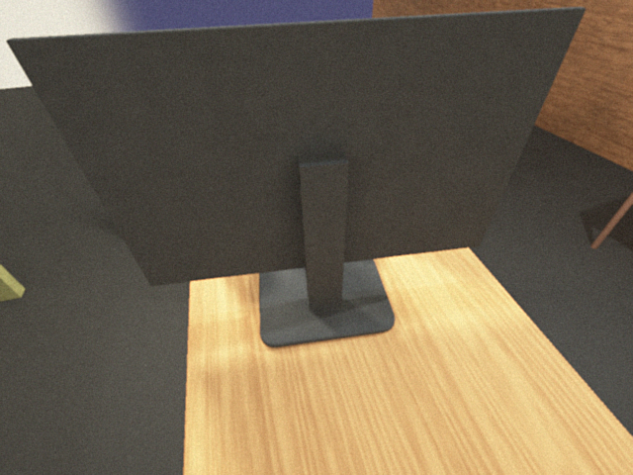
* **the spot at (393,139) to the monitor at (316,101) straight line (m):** 0.102
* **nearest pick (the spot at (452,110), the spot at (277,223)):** spot at (452,110)
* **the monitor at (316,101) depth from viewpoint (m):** 0.334
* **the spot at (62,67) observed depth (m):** 0.283
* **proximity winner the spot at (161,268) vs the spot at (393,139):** spot at (393,139)
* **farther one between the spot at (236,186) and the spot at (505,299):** spot at (505,299)
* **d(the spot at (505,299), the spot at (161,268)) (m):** 0.559
